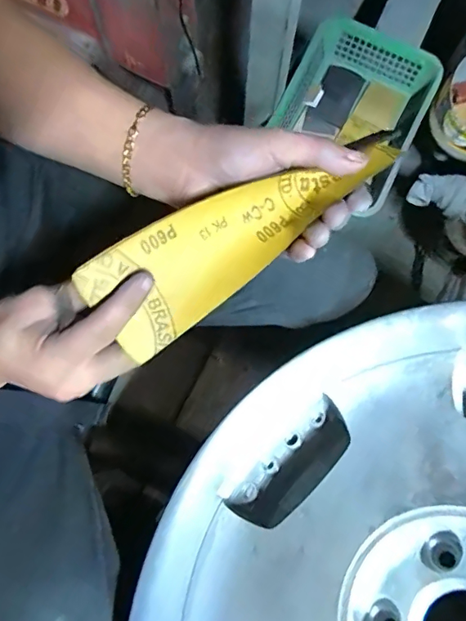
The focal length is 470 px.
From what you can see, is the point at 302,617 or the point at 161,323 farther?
the point at 302,617

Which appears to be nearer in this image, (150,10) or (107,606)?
(107,606)

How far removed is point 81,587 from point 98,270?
306mm

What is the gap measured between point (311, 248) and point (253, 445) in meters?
0.265

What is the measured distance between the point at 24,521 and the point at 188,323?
234 mm

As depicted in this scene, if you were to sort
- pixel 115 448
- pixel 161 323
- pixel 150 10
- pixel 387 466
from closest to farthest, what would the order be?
1. pixel 161 323
2. pixel 387 466
3. pixel 150 10
4. pixel 115 448

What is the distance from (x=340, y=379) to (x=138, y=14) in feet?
2.004

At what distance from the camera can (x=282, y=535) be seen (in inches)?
15.73

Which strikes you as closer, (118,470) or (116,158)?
(116,158)

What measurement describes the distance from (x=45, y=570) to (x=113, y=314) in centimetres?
26.7

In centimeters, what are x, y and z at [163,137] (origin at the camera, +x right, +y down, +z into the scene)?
(-4.7, -11.6, 31.6)

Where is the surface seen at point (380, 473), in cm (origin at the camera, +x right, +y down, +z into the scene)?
(12.4, 13.7, 39.3)

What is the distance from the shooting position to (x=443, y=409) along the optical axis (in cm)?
40.0

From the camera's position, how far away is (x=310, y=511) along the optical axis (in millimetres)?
400

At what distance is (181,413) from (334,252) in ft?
1.762

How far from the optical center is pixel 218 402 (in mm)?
913

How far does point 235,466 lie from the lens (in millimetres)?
482

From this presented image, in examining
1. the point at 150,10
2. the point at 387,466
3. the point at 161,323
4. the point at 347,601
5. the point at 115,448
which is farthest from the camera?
the point at 115,448

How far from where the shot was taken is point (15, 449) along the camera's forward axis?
39.0 cm

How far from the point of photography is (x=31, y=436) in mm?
402

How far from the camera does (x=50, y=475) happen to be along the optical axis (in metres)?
0.413

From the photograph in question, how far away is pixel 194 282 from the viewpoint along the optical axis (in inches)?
12.35

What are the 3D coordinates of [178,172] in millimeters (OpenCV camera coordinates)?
(-37, -94, 317)
